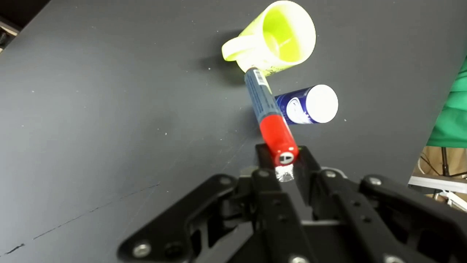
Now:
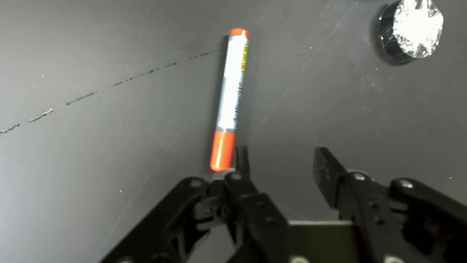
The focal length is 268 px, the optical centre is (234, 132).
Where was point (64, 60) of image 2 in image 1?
[31, 211]
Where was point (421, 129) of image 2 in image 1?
hidden
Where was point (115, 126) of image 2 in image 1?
[65, 249]
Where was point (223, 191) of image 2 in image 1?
on the gripper
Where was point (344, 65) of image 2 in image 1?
hidden
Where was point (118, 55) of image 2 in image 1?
[69, 203]
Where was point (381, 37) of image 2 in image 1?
hidden
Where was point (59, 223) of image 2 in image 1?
out of view
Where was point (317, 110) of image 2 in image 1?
hidden
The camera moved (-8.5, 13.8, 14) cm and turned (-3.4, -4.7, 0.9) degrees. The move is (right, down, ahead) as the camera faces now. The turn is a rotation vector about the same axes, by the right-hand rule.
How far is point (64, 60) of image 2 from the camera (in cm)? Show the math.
In image 1: (31, 211)
Lens distortion: small
Corrected for the turn = (31, 211) rotated by (3.4, 4.7, -0.9) degrees = (67, 193)
Disparity in y = 193 - 60 = 133 px
Pixels from centre = 193 - 132 = 61 px
Depth = (focal length * move down - pixels from centre * move ahead) / disparity = (268 * 13.8 - 61 * 14) / 133 = (3698.4 - 854) / 133 = 2844.4 / 133 = 21.4 cm
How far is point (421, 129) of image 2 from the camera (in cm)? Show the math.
In image 1: hidden, so can't triangulate
Depth by eye ~ 33.3 cm
